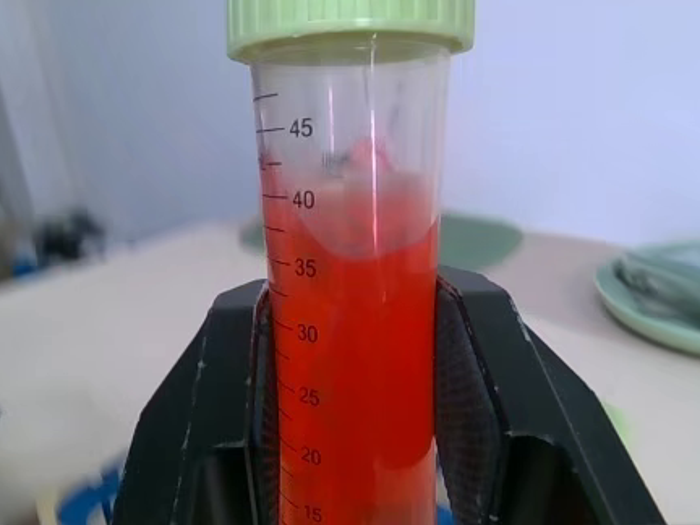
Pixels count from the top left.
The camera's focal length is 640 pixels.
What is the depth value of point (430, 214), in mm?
85 millimeters

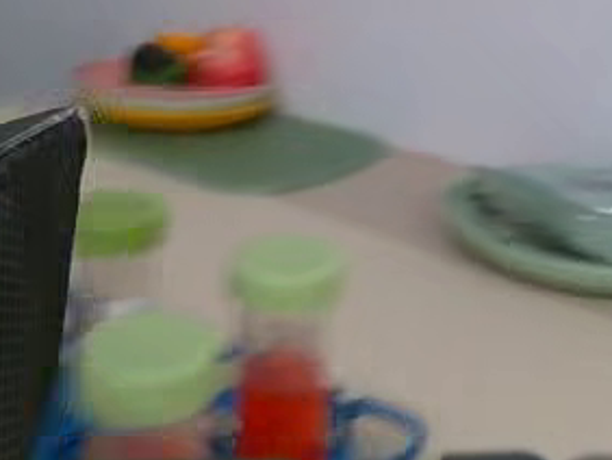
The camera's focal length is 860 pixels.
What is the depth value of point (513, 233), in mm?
571 millimeters

